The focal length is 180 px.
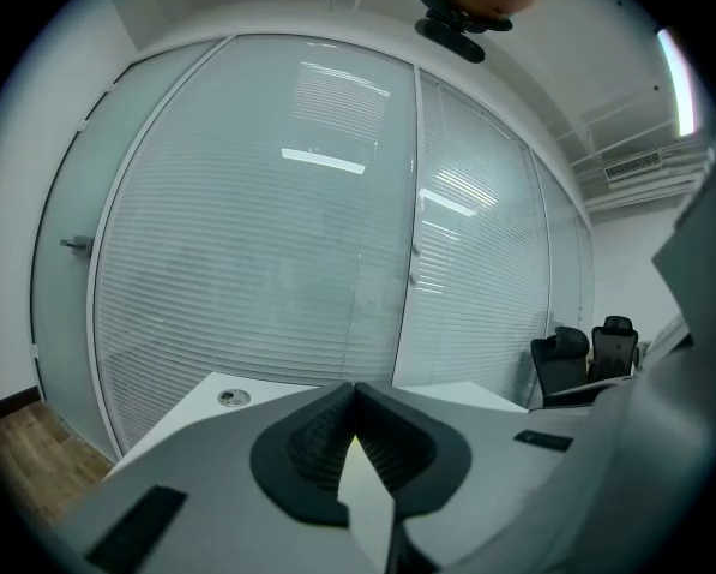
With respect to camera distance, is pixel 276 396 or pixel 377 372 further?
pixel 377 372

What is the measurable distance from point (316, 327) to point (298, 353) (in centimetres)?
8.6

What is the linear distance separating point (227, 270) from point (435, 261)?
60.4 cm

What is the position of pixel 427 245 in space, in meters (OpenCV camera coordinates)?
(0.221, -0.132, 0.549)

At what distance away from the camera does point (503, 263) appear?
25.79 inches

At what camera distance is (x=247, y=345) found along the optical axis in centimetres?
40.8

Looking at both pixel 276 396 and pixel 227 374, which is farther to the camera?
pixel 227 374

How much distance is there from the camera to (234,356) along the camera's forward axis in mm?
395

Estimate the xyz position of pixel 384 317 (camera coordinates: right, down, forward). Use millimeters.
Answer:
(76, 89, 515)

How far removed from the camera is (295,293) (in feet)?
1.47

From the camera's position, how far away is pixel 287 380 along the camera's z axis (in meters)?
0.44

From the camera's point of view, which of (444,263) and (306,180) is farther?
(444,263)

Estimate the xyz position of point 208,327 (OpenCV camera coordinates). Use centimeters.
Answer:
(-38.4, 10.2, 37.6)

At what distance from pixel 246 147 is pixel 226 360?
1.990 ft

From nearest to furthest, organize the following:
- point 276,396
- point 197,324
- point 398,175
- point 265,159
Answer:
point 276,396 → point 197,324 → point 265,159 → point 398,175

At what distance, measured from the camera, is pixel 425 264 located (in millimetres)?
545

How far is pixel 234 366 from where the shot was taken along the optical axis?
39.4 centimetres

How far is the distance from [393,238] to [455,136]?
0.63 meters

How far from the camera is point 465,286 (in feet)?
1.94

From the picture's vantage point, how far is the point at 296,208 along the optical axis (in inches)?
17.58

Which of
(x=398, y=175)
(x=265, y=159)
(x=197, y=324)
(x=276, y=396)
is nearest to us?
(x=276, y=396)

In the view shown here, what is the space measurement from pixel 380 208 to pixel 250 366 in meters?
0.58

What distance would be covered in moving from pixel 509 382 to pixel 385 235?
0.92m
